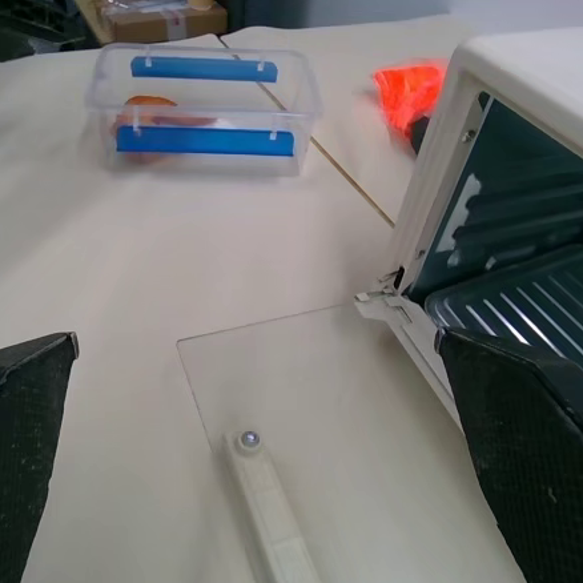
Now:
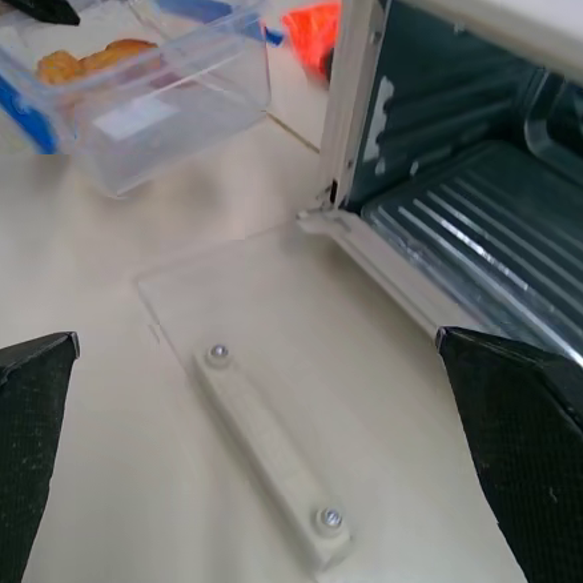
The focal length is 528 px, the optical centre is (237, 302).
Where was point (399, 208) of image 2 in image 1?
[466, 306]
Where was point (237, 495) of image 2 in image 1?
out of view
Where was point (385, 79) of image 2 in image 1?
[472, 176]
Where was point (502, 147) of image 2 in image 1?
out of view
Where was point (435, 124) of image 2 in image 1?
[521, 224]
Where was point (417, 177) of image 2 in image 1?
[492, 273]
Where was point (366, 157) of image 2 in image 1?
[440, 249]
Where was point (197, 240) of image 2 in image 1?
[249, 303]
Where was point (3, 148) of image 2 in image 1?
[75, 175]
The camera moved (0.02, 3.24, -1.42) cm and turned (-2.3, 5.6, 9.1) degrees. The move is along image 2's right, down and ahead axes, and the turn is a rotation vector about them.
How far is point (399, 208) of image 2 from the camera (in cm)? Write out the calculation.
In image 1: (466, 306)
Lens distortion: small
Without the rotation = (466, 306) rotated by (2.3, -5.6, -9.1) degrees = (404, 254)
Shift in y = 254 − 208 = 46 px
Pixels from centre = 254 − 302 = -48 px
Depth = (focal length × move down − pixels from centre × move ahead) / shift = (528 × 3.24 − (-48) × (-1.42)) / 46 = (1710.72 − 68.16) / 46 = 1642.56 / 46 = 35.7 cm
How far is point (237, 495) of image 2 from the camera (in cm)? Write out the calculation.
In image 1: out of view, so can't triangulate
Depth by eye ≈ 25.7 cm
